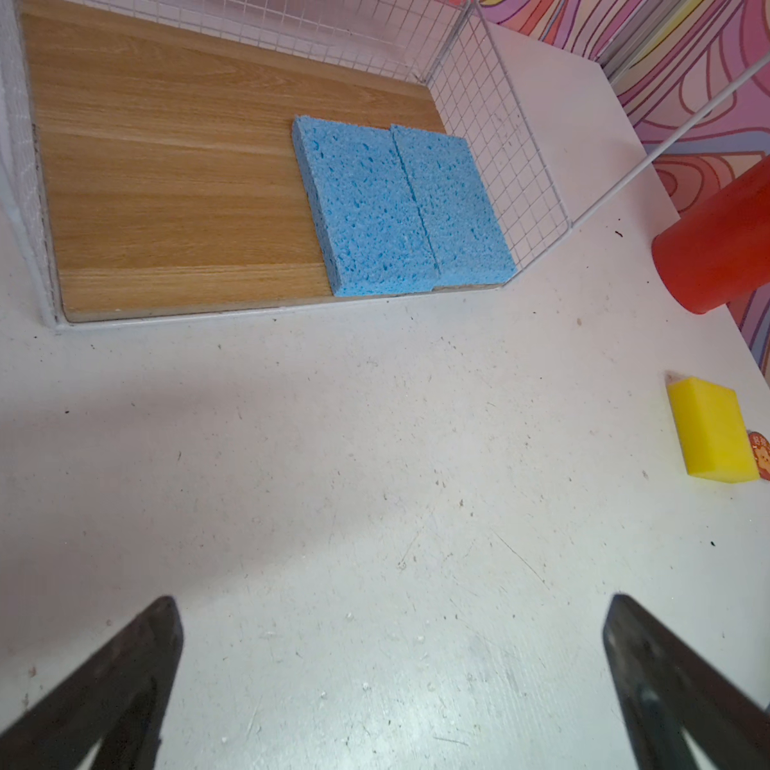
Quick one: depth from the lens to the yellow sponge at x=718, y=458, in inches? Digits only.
14.9

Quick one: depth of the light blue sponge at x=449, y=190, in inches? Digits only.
12.9

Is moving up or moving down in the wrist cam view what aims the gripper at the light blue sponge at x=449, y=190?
up

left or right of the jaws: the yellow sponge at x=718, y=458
right

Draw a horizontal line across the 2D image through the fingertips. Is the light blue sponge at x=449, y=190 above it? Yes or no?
Yes

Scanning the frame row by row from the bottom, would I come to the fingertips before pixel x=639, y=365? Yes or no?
Yes

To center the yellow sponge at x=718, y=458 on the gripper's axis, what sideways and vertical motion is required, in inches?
right 11.5 and down 5.6

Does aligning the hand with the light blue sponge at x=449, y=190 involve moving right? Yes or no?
Yes

